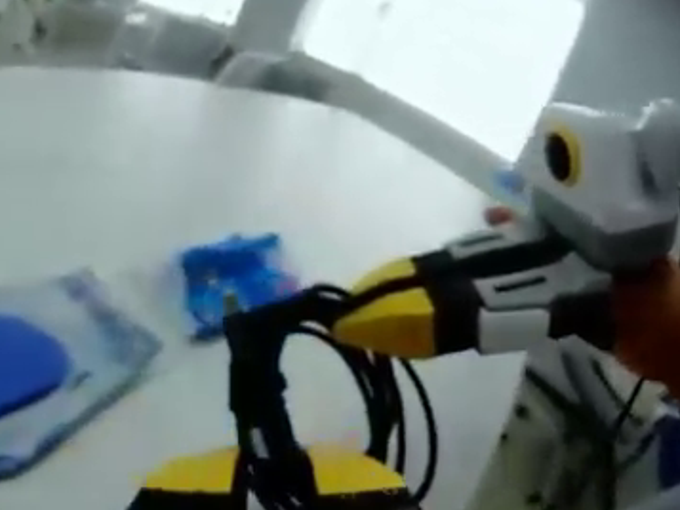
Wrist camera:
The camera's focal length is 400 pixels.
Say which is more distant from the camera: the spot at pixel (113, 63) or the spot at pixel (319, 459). Farther: the spot at pixel (113, 63)
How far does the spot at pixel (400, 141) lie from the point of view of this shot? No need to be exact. Roughly 178 centimetres.
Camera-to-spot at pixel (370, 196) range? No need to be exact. I'd say 81 centimetres.
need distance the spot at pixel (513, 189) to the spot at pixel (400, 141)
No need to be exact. Somewhere around 61 centimetres.
